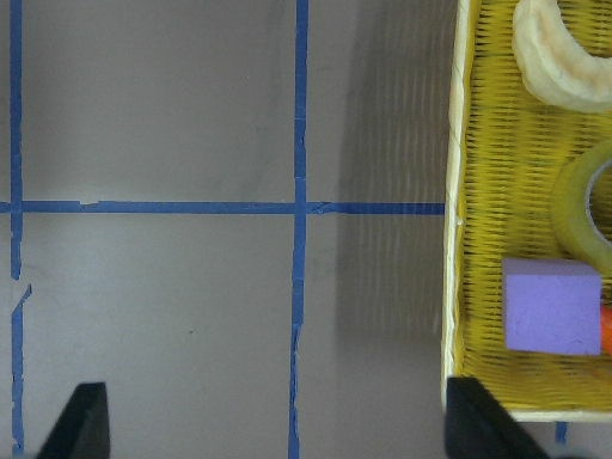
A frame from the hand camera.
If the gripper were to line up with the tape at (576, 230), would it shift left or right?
right
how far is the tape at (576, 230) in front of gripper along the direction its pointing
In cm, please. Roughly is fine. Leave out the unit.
26
